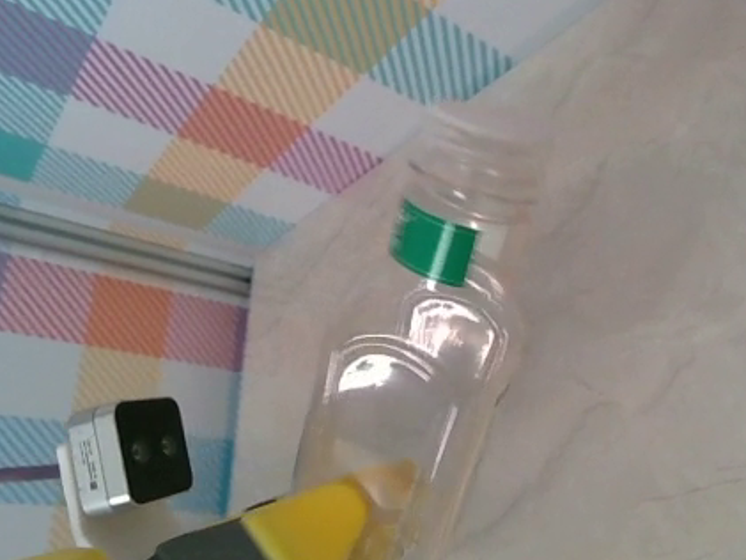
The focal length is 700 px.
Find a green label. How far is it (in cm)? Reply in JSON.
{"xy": [431, 245], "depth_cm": 20.2}
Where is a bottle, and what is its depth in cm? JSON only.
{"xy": [419, 364], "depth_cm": 22.9}
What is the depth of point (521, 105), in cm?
50.4
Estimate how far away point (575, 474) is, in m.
0.40
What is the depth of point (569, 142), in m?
0.46
